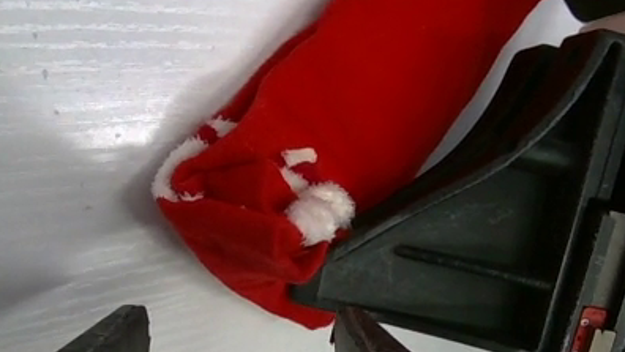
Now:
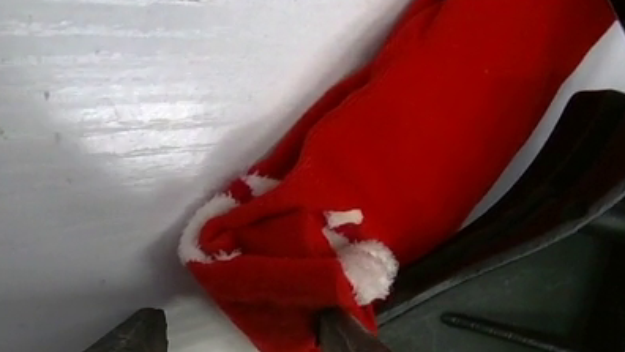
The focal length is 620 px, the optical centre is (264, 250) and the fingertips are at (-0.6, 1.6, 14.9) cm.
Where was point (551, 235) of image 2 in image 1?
[486, 170]
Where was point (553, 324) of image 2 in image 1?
[499, 254]
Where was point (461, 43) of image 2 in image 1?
[401, 3]
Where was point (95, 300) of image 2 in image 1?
[79, 229]
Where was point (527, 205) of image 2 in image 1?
[473, 149]
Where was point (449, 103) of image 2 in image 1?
[393, 57]
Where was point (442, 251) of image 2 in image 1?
[398, 193]
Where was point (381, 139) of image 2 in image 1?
[332, 88]
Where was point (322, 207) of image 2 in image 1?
[279, 147]
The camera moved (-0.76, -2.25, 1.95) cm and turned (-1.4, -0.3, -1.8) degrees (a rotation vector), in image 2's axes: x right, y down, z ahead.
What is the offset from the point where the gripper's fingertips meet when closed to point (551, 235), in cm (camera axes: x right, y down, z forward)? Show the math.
Match in image 1: (486, 170)
Lens distortion: small
With the camera's turn undone = (486, 170) rotated by (1.4, 0.3, 1.8) degrees = (493, 161)
Disparity in y = 161 − 235 = -74 px
Pixels from centre = 161 − 250 = -89 px
Depth = (focal length × move down − pixels from centre × move ahead) / disparity = (620 × (-2.25) − (-89) × 1.95) / (-74) = (-1395 − (-173.55)) / (-74) = -1221.45 / (-74) = 16.5 cm
Right of the camera = (x − centre x) × depth / focal length = (551 − 264) × 16.5 / 620 = 7.6 cm
Down from the camera = (y − centre y) × depth / focal length = (235 − 250) × 16.5 / 620 = -0.4 cm
Offset = (right, down, depth) − fingertips = (7.6, -0.4, 16.5) − (-0.6, 1.6, 14.9) = (8.2, -2.0, 1.6) cm
Would the fingertips close on that exact spot? no
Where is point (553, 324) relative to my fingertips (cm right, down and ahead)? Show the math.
Match in image 1: (499, 254)
Lens distortion: small
With the camera's turn undone = (499, 254) rotated by (1.4, 0.3, 1.8) degrees = (503, 246)
Disparity in y = 246 − 324 = -78 px
Pixels from centre = 246 − 250 = -4 px
Depth = (focal length × move down − pixels from centre × move ahead) / disparity = (620 × (-2.25) − (-4) × 1.95) / (-78) = (-1395 − (-7.8)) / (-78) = -1387.2 / (-78) = 17.8 cm
Right of the camera = (x − centre x) × depth / focal length = (553 − 264) × 17.8 / 620 = 8.3 cm
Down from the camera = (y − centre y) × depth / focal length = (324 − 250) × 17.8 / 620 = 2.1 cm
Offset = (right, down, depth) − fingertips = (8.3, 2.1, 17.8) − (-0.6, 1.6, 14.9) = (8.9, 0.5, 2.9) cm
Would the fingertips close on that exact spot? no
